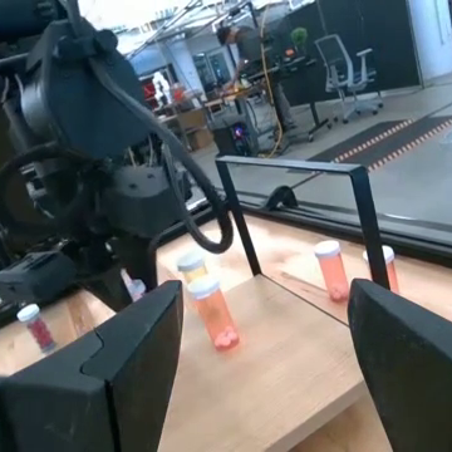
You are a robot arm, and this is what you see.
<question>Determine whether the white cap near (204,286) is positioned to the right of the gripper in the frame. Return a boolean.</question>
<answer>false</answer>
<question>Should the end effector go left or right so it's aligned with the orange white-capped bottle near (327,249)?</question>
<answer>right</answer>
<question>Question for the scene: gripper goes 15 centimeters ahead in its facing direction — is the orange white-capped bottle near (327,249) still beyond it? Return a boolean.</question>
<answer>true</answer>
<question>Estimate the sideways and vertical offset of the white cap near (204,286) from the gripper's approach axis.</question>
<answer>left: 1.3 inches, then down: 4.7 inches</answer>
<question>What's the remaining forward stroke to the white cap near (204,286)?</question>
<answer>roughly 8.8 inches</answer>
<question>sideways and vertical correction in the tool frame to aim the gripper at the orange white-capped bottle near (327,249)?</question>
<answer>right: 3.3 inches, then down: 4.0 inches</answer>
